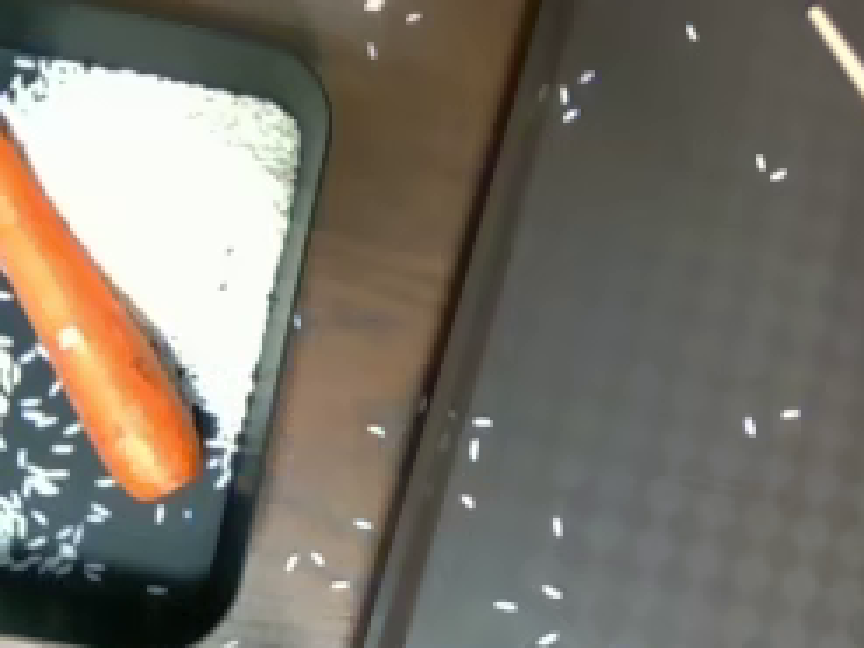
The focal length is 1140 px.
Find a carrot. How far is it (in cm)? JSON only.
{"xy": [106, 362], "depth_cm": 34.8}
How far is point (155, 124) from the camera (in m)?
0.38
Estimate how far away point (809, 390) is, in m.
0.40
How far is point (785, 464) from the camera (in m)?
0.39
